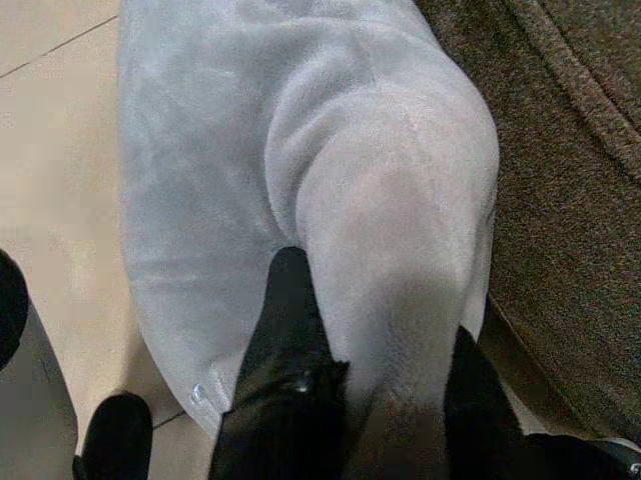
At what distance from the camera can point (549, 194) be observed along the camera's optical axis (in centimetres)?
13.9

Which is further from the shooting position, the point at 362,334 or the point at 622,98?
the point at 622,98

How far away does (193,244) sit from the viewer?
0.366ft

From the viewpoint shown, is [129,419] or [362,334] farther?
[129,419]

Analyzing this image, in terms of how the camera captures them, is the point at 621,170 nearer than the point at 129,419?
Yes

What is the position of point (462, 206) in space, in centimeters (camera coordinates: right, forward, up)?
(2.2, 6.5, 0.5)

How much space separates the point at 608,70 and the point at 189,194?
11.9cm

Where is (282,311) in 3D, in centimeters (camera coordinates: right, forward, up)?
(-0.6, 6.4, -1.2)

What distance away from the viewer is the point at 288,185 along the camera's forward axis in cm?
8.3

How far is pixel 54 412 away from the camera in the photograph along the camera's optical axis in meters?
0.313

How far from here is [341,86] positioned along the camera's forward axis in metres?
0.085

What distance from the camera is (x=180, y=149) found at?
0.354ft

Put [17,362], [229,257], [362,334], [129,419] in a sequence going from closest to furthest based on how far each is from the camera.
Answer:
[362,334], [229,257], [17,362], [129,419]

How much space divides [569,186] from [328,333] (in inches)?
4.43

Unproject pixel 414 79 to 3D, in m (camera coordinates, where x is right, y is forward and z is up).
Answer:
(0.019, 0.086, 0.034)

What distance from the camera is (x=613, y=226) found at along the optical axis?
13.0 centimetres

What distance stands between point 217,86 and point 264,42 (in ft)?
0.053

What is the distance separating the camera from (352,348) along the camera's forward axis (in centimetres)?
5.7

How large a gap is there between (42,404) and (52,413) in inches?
0.99

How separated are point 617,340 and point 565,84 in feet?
0.326

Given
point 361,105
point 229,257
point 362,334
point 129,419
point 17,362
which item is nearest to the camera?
point 362,334

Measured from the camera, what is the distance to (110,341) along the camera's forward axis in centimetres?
54.4

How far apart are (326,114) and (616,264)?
11.7 centimetres
